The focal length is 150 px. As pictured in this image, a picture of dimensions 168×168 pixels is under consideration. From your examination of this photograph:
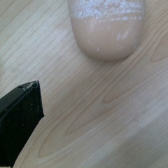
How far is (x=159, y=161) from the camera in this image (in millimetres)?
149

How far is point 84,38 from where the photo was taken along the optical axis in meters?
0.114

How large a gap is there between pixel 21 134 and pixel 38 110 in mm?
18

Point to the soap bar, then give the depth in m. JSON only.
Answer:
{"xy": [108, 28], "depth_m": 0.107}

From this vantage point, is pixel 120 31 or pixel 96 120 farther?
pixel 96 120

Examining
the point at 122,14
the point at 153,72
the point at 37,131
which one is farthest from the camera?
the point at 37,131

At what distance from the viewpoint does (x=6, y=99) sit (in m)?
0.073

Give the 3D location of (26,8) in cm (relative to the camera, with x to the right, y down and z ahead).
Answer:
(-4.9, -6.5, 13.6)

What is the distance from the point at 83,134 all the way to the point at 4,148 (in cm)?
9.7

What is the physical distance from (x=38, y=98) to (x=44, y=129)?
0.077 m

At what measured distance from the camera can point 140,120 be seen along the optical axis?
14.4 centimetres

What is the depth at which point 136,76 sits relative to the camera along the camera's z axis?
137 millimetres

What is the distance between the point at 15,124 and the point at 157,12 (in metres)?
0.134

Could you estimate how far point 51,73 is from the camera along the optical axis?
0.475 ft

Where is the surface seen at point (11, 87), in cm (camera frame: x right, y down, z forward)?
(-6.8, 0.3, 15.1)

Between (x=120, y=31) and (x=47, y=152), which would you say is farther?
(x=47, y=152)

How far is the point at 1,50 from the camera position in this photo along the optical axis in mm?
146

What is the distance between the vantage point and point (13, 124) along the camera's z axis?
0.069 meters
